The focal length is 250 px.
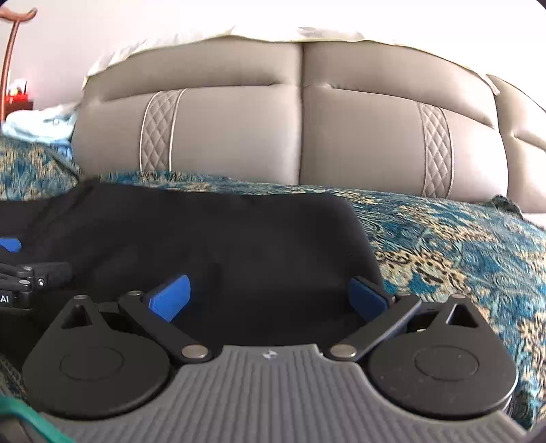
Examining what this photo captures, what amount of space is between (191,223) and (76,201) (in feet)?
0.558

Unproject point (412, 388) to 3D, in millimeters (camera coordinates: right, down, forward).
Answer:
(30, 37, 39)

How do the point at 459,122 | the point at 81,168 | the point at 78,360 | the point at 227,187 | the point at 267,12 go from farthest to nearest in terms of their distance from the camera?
the point at 267,12 > the point at 81,168 > the point at 459,122 > the point at 227,187 > the point at 78,360

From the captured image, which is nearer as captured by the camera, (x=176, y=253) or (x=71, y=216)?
(x=176, y=253)

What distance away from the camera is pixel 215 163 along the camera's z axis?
54.0 centimetres

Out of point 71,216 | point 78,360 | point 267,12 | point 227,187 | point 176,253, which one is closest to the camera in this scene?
point 78,360

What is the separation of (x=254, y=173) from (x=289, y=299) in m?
0.428

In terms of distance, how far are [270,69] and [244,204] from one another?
18.57 inches

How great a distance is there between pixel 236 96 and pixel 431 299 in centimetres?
55.5

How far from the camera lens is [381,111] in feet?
1.695

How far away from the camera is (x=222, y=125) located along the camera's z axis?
1.749 feet

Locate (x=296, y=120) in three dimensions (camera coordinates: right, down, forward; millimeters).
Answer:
(60, -217, 548)

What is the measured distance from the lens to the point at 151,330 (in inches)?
2.54

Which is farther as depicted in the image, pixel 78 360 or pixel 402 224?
pixel 402 224

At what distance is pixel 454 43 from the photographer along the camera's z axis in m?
0.541

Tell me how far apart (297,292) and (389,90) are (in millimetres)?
601

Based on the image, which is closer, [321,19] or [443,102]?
[443,102]

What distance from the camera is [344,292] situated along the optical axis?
0.488 feet

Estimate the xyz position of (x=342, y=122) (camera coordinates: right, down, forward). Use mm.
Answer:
(162, -211, 529)

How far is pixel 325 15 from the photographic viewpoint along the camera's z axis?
59.7cm

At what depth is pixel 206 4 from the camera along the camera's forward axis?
2.274 ft

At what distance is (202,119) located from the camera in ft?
1.744

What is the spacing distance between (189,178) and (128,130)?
0.228 metres
